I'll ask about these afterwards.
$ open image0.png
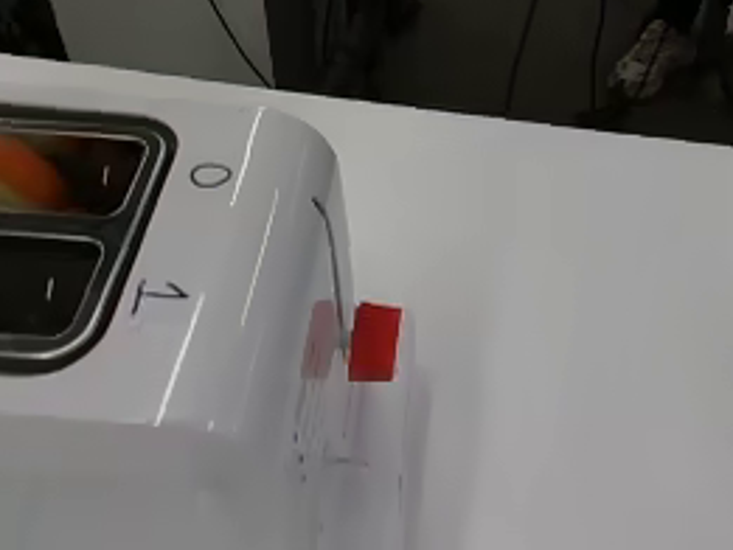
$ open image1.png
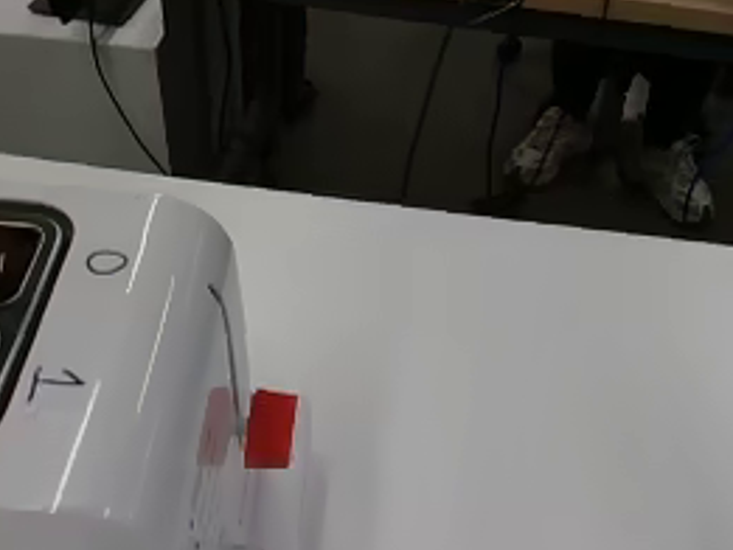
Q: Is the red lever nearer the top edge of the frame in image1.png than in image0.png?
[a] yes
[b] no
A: b
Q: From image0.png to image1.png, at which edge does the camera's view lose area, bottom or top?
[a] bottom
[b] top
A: a
